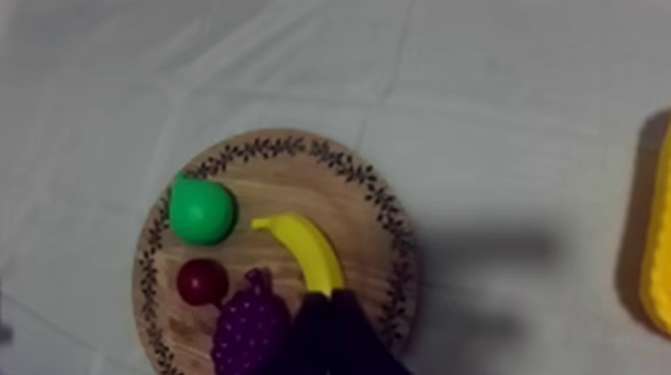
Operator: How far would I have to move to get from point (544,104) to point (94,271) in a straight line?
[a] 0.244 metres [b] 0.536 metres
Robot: [b]
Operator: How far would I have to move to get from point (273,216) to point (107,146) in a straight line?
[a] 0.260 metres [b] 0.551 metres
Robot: [a]
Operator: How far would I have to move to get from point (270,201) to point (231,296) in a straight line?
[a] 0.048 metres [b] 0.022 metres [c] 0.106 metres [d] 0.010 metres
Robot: [c]
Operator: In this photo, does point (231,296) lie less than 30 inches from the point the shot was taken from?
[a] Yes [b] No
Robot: [a]
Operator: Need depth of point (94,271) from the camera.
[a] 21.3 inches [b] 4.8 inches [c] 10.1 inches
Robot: [a]
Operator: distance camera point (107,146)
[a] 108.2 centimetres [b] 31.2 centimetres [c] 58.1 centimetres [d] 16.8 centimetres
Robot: [c]
